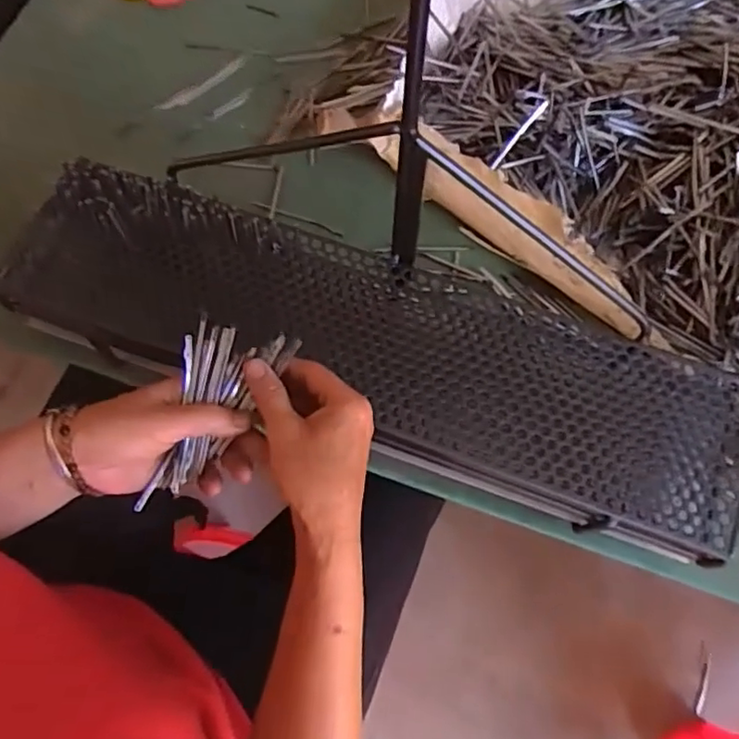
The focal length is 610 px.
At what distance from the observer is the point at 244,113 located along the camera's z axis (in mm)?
686

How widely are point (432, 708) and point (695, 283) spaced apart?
822 mm

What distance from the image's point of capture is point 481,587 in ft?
3.619

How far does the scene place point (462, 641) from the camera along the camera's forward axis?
105.3 centimetres

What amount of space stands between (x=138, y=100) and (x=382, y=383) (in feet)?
1.545

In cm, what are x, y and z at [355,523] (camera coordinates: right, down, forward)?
(-0.8, 9.2, 35.8)

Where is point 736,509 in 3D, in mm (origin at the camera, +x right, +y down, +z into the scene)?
(271, 104, 441)

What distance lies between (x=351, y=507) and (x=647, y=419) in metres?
0.255

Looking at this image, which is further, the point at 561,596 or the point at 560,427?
the point at 561,596

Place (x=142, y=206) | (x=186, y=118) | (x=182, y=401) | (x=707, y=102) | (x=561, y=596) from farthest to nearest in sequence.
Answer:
1. (x=561, y=596)
2. (x=186, y=118)
3. (x=707, y=102)
4. (x=142, y=206)
5. (x=182, y=401)

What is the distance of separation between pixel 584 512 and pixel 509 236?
27.2cm

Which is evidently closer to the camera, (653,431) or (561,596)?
(653,431)

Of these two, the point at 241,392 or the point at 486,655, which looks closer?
the point at 241,392

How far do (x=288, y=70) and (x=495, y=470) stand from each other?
0.528 meters

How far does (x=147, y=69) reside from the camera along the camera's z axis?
717 millimetres

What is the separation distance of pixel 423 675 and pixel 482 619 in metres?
0.142

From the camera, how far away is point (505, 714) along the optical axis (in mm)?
997

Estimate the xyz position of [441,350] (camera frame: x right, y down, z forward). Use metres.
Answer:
(0.058, -0.015, 0.485)

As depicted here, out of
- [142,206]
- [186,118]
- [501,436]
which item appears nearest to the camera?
[501,436]

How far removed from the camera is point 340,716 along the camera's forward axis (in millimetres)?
336

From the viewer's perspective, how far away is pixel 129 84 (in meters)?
0.705

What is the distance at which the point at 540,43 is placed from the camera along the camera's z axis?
672 mm

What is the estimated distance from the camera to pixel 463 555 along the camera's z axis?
1.145m
